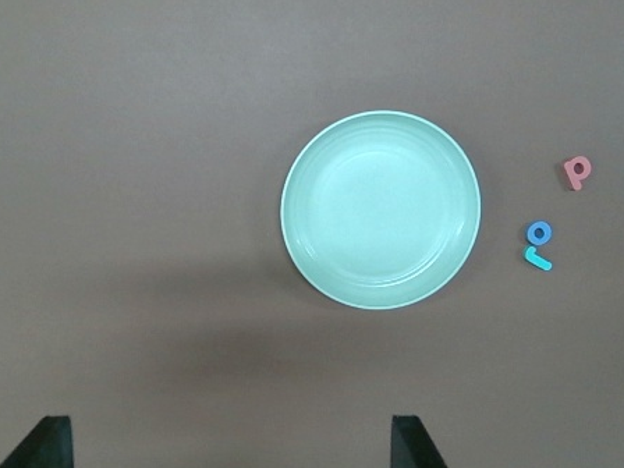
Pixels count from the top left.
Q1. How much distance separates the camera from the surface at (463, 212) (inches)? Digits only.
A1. 21.9

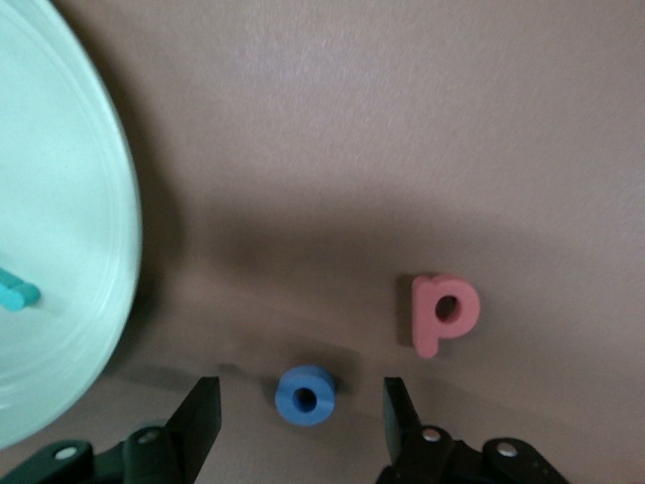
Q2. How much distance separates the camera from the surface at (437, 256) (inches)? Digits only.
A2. 6.1

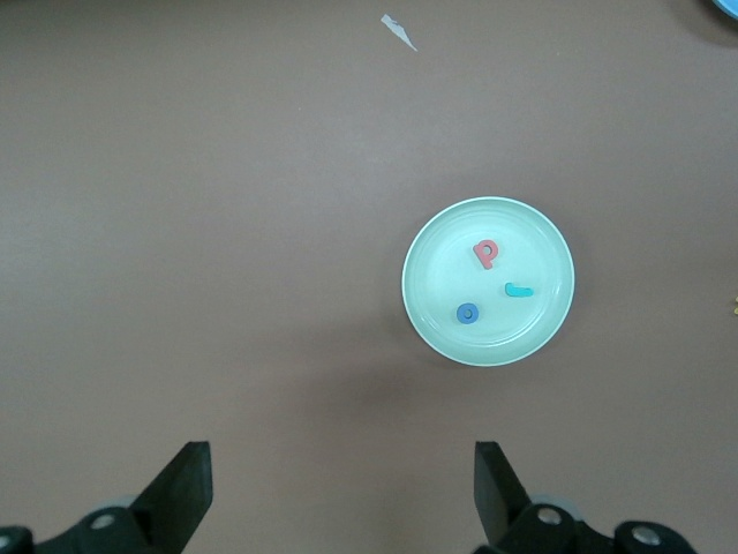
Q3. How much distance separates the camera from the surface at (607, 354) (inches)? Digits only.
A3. 21.4

